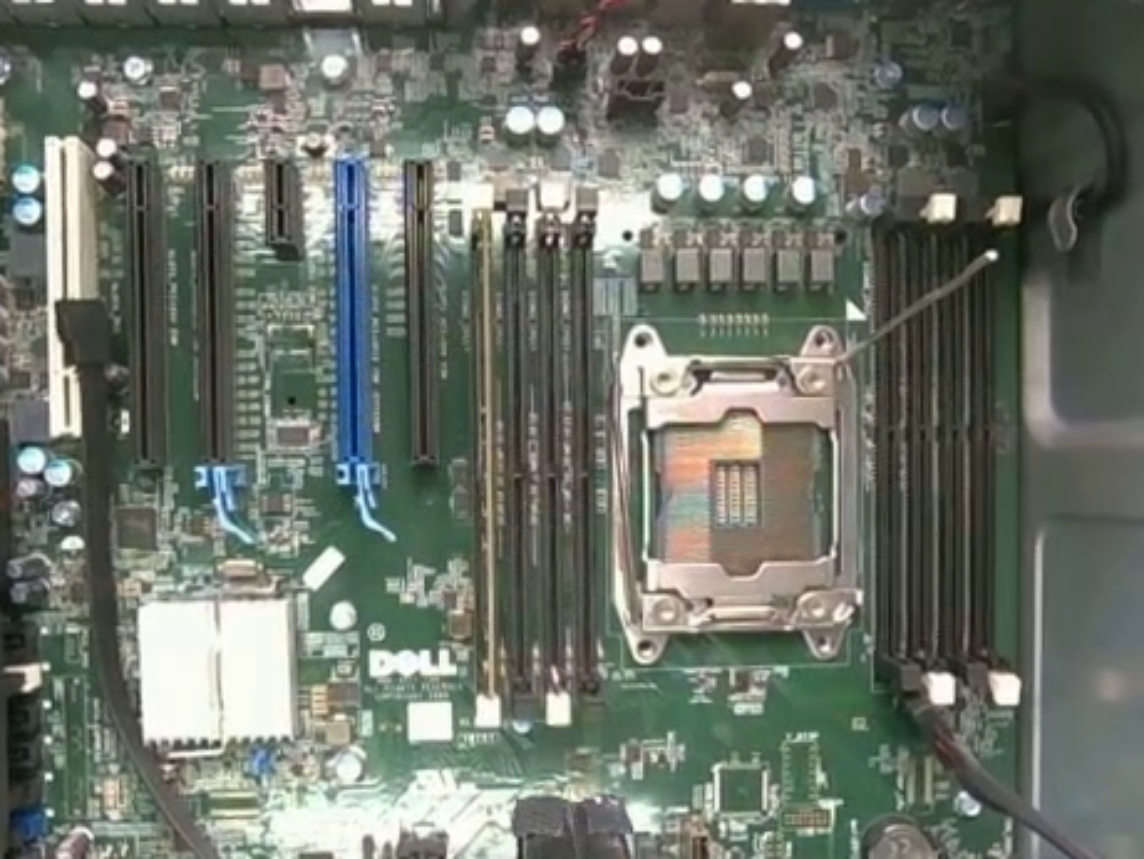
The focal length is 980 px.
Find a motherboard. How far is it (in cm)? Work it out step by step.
Location: (527, 492)
Edge pixels: (15, 478), (1014, 453)
Size in pixels = √((1014 − 15)² + (478 − 453)²) = 999 px
True size ≈ 30.8 cm
Depth = focal length × true size ÷ size in pixels = 980 × 30.8 ÷ 999 = 30.2 cm
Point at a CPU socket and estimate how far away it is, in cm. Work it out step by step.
Location: (738, 467)
Edge pixels: (735, 356), (735, 631)
Size in pixels = 631 − 356 = 275 px
True size ≈ 8.5 cm
Depth = focal length × true size ÷ size in pixels = 980 × 8.5 ÷ 275 = 30.3 cm
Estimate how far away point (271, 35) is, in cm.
29.4
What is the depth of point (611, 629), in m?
0.303
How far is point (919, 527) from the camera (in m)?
0.302
